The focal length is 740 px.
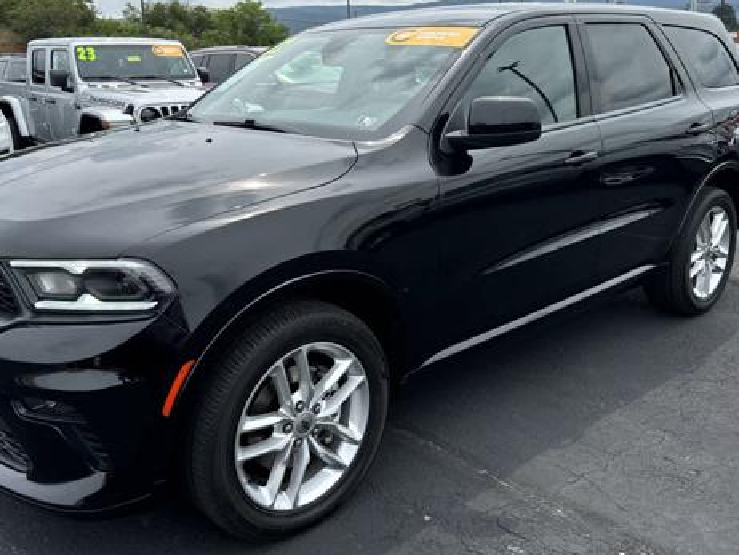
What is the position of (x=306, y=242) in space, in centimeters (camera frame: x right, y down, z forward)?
(-20, -11, 234)

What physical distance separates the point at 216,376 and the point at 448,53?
1.66 metres

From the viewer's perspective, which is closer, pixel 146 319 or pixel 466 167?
pixel 146 319

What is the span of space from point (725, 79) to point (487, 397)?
2655 millimetres

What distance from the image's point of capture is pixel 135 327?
6.70ft

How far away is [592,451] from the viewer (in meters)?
3.15

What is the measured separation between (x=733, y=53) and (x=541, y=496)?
3471mm

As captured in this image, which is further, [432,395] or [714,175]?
[714,175]

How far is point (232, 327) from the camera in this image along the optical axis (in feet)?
7.21

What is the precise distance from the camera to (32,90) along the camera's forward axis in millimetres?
10138

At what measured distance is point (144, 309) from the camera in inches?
81.2

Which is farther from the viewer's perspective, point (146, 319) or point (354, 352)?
point (354, 352)

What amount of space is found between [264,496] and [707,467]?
1789mm

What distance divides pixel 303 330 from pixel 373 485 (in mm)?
854

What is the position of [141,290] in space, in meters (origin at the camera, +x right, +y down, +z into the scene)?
(-0.64, 0.04, 2.08)

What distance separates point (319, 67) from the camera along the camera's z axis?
3.45 meters

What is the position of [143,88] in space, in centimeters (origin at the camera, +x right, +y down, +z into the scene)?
(-275, -229, 879)

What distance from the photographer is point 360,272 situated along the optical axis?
2520mm

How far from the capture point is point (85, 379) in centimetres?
202

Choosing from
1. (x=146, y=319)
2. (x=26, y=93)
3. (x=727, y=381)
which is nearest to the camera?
(x=146, y=319)

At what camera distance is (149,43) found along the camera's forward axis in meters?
9.68

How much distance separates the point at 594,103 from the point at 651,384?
1413 mm

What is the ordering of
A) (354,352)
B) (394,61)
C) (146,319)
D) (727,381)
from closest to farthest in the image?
(146,319) < (354,352) < (394,61) < (727,381)
